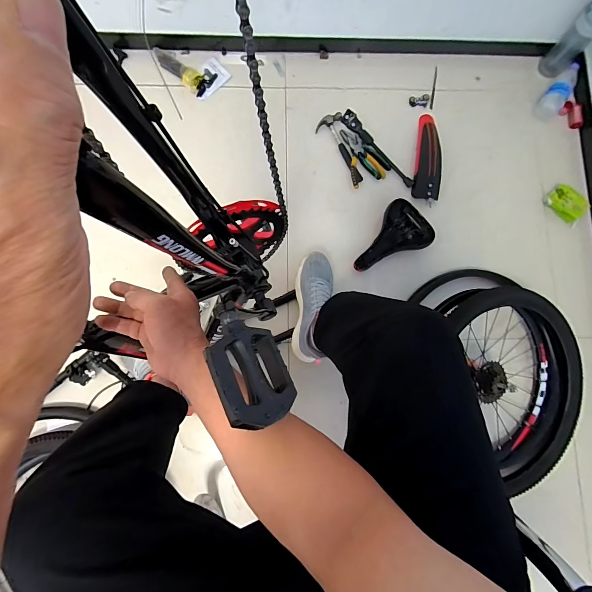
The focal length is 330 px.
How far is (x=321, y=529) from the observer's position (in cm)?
27.2

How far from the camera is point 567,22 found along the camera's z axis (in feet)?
2.851

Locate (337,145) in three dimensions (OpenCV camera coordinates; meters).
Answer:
(0.125, -0.447, 0.969)

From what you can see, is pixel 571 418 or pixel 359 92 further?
pixel 359 92

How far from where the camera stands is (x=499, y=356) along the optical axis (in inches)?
33.45

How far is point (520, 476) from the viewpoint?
854mm

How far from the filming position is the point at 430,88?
101.0 centimetres

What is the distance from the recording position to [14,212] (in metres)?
0.083

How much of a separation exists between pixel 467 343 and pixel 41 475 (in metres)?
0.874

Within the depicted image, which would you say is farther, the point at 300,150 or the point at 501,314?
the point at 300,150

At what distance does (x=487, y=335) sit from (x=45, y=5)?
973 millimetres

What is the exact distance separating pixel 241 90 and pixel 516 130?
0.824 metres

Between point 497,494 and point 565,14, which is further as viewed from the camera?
point 565,14

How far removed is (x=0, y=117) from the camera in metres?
0.076

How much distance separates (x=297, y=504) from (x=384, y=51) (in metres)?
1.200

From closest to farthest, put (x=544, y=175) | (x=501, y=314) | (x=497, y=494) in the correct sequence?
(x=497, y=494) → (x=501, y=314) → (x=544, y=175)

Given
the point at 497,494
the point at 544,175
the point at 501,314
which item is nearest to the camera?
the point at 497,494

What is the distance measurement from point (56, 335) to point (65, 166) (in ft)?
0.172

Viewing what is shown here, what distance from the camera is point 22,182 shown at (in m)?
0.083

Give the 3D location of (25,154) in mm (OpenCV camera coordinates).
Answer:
(-68, -35, 81)

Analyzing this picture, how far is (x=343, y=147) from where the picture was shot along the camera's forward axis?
96.8cm

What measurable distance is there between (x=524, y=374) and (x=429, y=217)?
1.770 feet

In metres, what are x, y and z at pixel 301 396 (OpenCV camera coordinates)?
(0.014, 0.271, 0.881)
